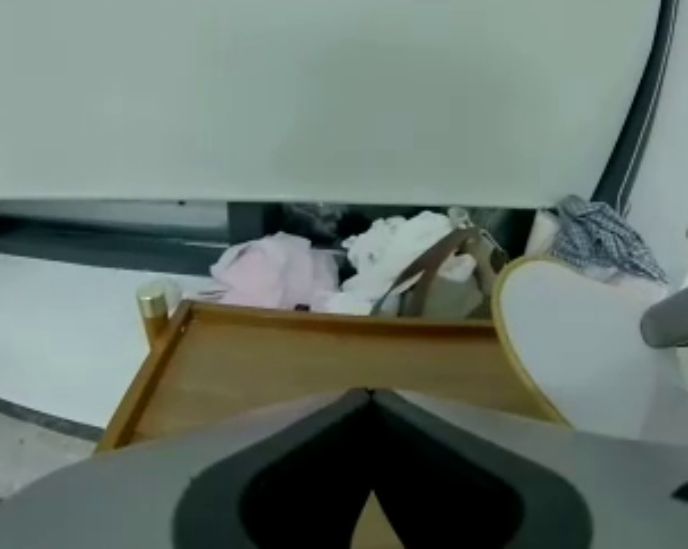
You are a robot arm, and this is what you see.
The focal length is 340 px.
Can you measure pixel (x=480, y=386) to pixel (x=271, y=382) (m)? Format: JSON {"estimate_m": 0.172}
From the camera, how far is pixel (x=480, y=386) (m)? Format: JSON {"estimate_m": 0.278}
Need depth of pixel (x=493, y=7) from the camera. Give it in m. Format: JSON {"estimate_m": 0.471}
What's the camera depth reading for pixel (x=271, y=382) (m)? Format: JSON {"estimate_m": 0.264}
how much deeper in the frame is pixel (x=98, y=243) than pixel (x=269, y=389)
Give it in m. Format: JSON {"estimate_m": 0.550}
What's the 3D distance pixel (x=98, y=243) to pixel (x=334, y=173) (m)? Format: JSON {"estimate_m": 0.662}
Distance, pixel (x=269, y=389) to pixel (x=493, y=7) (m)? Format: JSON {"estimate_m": 0.688}
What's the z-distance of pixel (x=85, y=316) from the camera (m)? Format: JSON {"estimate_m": 0.700}
